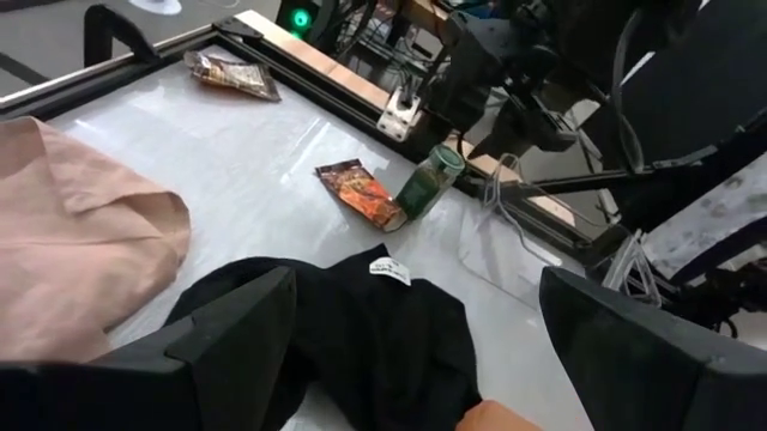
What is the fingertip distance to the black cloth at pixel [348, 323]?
The distance from the fingertips to the black cloth at pixel [348, 323] is 9.3 in.
